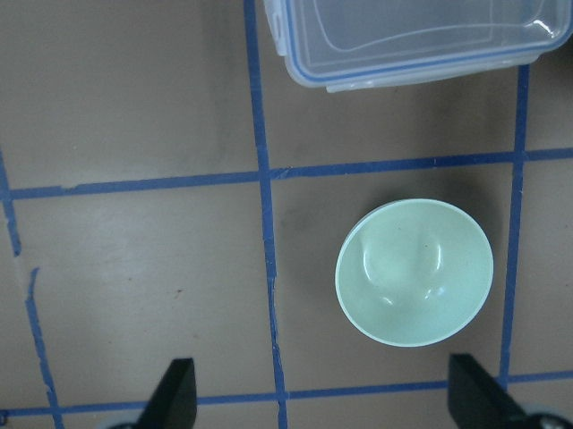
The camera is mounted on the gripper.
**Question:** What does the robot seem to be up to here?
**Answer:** It seems to be moving in to pick up or handle tableware on a surface marked with a blue grid.

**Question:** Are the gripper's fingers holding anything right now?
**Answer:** No, they're empty.

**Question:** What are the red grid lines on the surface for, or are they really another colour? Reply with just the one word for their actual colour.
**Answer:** Blue

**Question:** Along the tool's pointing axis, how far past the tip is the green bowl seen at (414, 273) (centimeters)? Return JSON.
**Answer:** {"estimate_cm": 24.4}

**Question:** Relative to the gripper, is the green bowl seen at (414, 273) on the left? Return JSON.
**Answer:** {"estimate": false}

